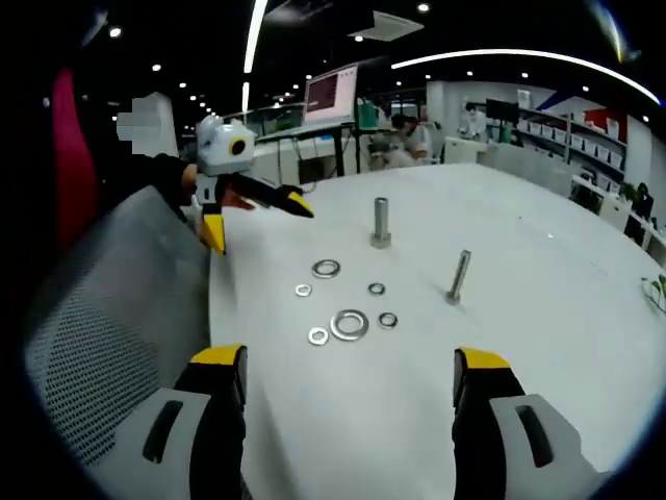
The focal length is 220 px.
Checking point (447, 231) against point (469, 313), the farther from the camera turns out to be point (447, 231).
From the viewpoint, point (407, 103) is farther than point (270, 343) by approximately three thousand five hundred twenty-six millimetres.
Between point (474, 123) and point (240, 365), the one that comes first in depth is point (240, 365).
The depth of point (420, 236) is three hundred twenty-one millimetres.
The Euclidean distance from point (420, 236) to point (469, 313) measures one hundred fifty-eight millimetres.
